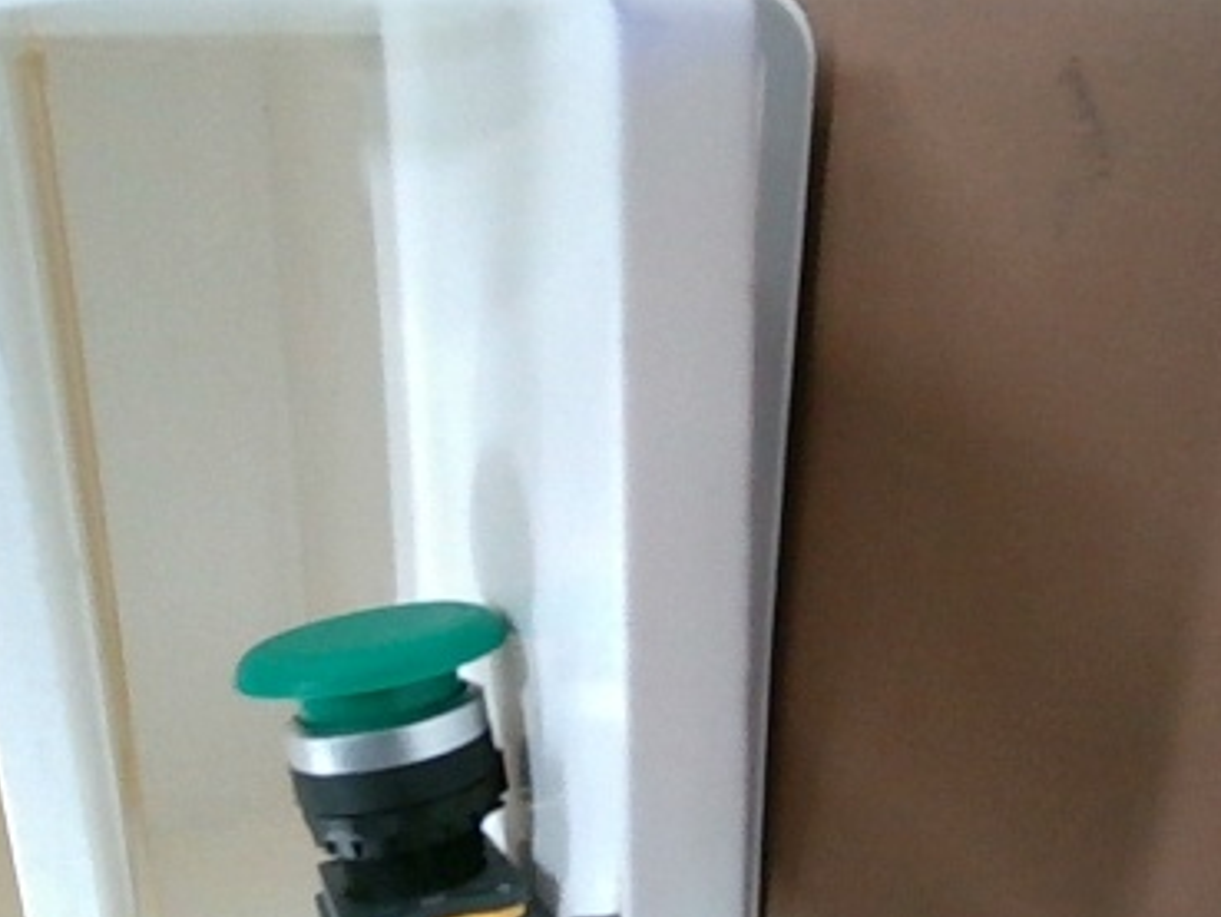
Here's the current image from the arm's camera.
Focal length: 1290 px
(1) How much length does the green-capped button at (x=375, y=667) have (metres)? Tell me briefly.
Solution: Measured end to end, the green-capped button at (x=375, y=667) is approximately 0.042 m.
(2) How far does the camera sit from the green-capped button at (x=375, y=667) (metres)? Tell me briefly.
Solution: Relative to the camera, the green-capped button at (x=375, y=667) sits at a depth of 0.206 m.
